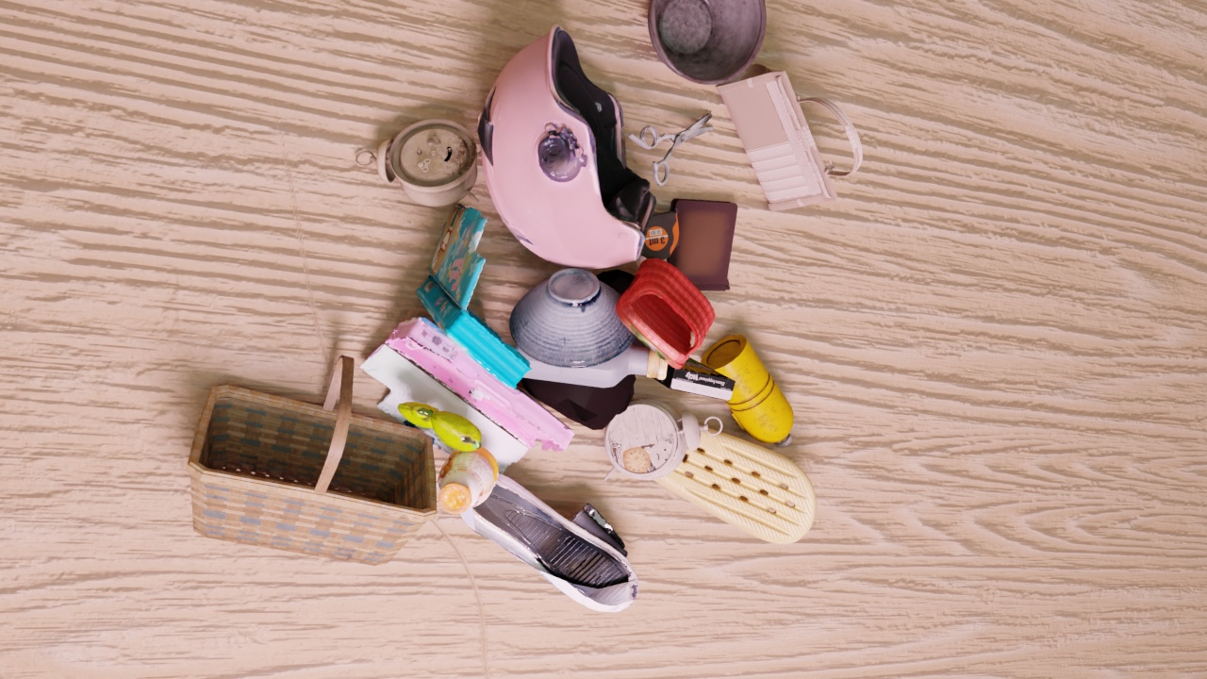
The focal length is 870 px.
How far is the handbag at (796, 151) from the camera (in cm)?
101.4
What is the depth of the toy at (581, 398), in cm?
101.4
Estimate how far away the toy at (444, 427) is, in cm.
95.9
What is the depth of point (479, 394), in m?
0.97
